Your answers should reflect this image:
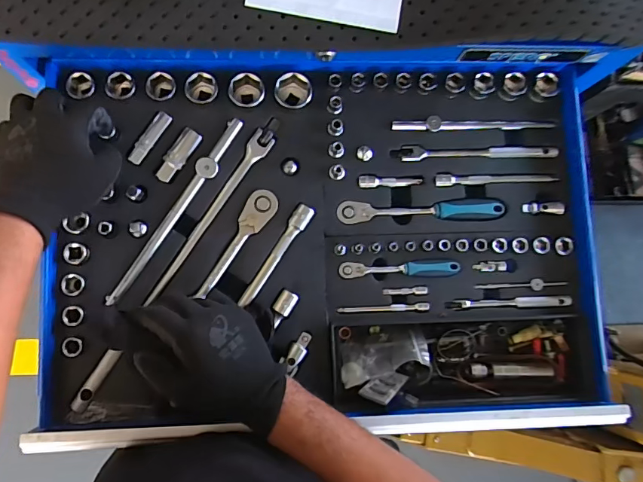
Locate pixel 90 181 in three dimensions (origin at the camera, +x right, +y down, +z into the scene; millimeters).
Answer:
(-214, -54, 395)

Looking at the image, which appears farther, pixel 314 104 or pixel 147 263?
pixel 314 104

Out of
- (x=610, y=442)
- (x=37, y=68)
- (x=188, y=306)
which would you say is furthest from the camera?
(x=610, y=442)

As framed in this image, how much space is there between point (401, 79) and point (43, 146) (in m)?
0.38

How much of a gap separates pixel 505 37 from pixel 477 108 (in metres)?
0.12

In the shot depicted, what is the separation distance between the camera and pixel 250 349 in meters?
0.40

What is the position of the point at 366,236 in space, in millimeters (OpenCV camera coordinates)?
(50, -5, 498)

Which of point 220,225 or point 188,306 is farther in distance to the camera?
point 220,225

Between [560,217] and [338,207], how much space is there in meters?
0.26

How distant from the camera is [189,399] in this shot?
1.258 ft

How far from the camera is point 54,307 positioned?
1.435 ft

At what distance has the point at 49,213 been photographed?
0.37 m

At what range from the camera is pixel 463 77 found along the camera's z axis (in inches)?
21.03

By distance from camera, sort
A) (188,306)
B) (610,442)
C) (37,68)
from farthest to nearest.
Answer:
(610,442) > (37,68) > (188,306)

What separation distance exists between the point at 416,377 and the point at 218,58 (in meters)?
0.42

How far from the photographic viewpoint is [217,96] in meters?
0.49

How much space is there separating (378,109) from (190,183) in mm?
233

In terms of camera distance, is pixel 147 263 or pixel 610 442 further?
pixel 610 442

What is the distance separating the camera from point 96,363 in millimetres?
445

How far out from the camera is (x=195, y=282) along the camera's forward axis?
18.41 inches

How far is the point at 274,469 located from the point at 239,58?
421 millimetres

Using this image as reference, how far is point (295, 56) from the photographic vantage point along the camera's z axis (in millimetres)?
506

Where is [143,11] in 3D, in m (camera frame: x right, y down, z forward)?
(-0.171, -0.219, 0.417)
